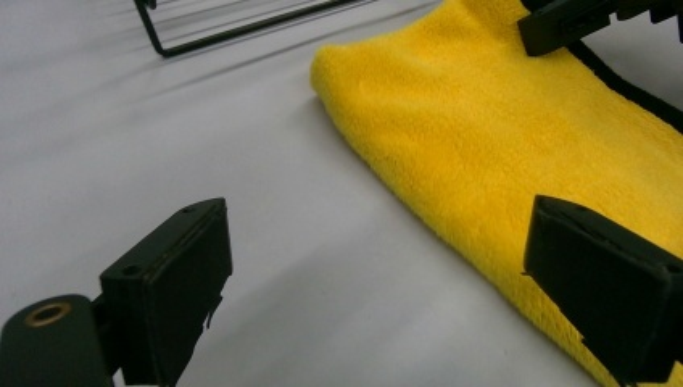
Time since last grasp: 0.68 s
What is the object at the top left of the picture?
It is part of a black wire rack or frame.
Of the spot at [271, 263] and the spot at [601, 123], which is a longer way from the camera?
The spot at [601, 123].
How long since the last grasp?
0.68 s
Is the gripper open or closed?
It is open.
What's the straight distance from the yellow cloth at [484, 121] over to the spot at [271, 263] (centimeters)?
12.5 cm.
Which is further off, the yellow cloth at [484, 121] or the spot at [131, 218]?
The yellow cloth at [484, 121].
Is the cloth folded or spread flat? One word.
Folded
